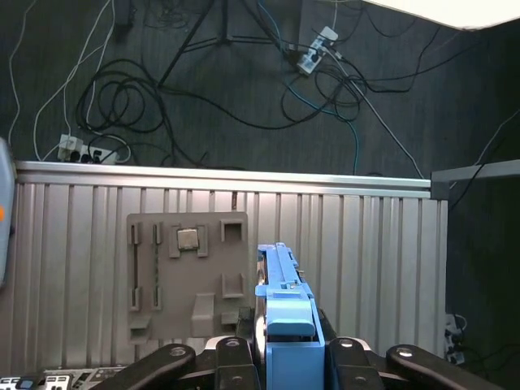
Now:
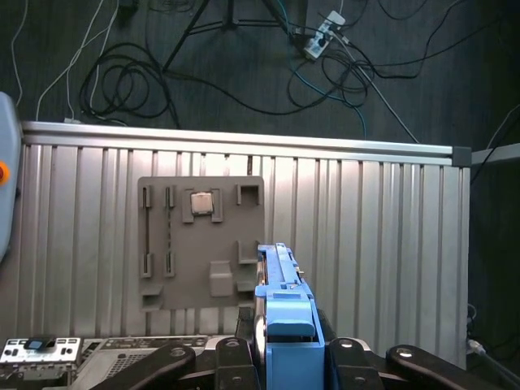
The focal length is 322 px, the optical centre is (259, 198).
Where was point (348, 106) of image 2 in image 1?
[341, 121]
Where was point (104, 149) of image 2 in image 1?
[94, 186]
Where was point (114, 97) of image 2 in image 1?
[110, 112]
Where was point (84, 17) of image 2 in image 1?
[81, 34]
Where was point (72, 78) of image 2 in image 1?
[69, 93]
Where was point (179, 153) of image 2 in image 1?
[166, 190]
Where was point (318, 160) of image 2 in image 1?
[300, 195]
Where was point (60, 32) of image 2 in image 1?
[57, 48]
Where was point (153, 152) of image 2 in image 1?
[142, 189]
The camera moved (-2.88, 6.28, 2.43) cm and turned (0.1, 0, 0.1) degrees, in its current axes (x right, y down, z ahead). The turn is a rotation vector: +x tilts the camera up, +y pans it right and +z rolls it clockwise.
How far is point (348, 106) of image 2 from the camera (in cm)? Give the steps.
Same point in image 1: (341, 121)
Lens distortion: small
Corrected for the turn = (341, 121) rotated by (-0.1, 0, -0.1) degrees = (341, 121)
Disparity in y = 121 − 106 = 15 px
Pixels from centre = 121 − 198 = -77 px
Depth = (focal length × move down − pixels from centre × move ahead) / disparity = (322 × 6.28 − (-77) × 2.43) / 15 = (2022.16 − (-187.11)) / 15 = 2209.27 / 15 = 147.3 cm
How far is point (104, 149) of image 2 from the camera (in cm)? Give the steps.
Same point in image 1: (94, 186)
Lens distortion: small
Corrected for the turn = (94, 186) rotated by (-0.1, 0, -0.1) degrees = (94, 187)
Disparity in y = 187 − 149 = 38 px
Pixels from centre = 187 − 198 = -11 px
Depth = (focal length × move down − pixels from centre × move ahead) / disparity = (322 × 6.28 − (-11) × 2.43) / 38 = (2022.16 − (-26.73)) / 38 = 2048.89 / 38 = 53.9 cm
